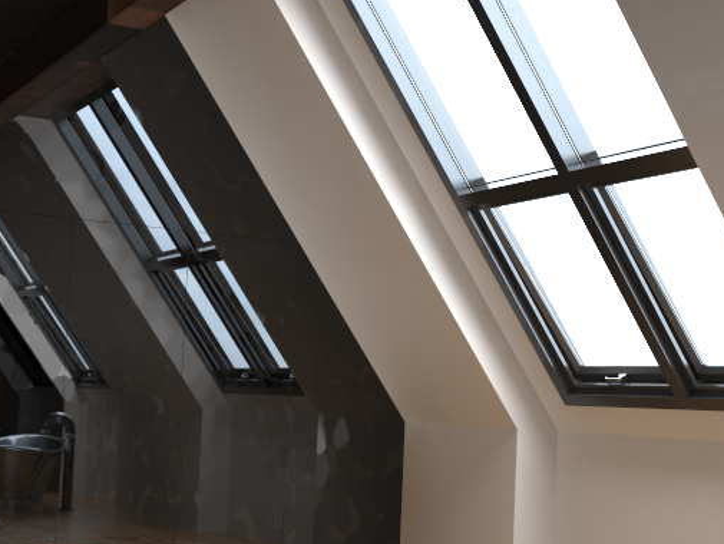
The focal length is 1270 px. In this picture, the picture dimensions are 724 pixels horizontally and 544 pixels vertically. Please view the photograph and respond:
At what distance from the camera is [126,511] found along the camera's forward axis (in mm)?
6670

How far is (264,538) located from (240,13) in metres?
2.86

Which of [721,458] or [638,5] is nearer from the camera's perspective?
[638,5]

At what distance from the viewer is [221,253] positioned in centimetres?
706

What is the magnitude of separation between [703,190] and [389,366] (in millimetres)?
2662

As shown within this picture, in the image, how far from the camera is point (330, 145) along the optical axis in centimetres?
645

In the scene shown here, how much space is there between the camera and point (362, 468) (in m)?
7.41

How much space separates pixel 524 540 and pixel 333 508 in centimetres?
122

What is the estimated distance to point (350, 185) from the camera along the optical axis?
257 inches

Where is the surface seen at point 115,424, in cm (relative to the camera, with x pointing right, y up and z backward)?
(-131, -81, -667)

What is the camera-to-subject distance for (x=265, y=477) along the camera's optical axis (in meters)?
7.10

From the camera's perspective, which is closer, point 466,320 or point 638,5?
point 638,5

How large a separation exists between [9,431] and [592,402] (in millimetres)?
2949

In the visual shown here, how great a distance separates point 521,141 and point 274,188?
6.07 ft

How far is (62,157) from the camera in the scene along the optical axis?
6.63 metres

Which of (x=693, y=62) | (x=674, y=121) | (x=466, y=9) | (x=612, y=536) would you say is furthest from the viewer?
(x=612, y=536)

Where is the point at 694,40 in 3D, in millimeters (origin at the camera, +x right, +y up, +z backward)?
(1100, 763, -4350)

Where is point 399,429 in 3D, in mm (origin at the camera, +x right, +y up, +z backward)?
(220, -940, -7560)

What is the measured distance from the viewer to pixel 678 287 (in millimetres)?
5556

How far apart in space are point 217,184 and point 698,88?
10.7ft

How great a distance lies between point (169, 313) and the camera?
6.87 metres

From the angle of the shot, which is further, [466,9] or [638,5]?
[466,9]

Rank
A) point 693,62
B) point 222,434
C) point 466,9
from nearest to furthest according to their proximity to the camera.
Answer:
point 693,62
point 466,9
point 222,434
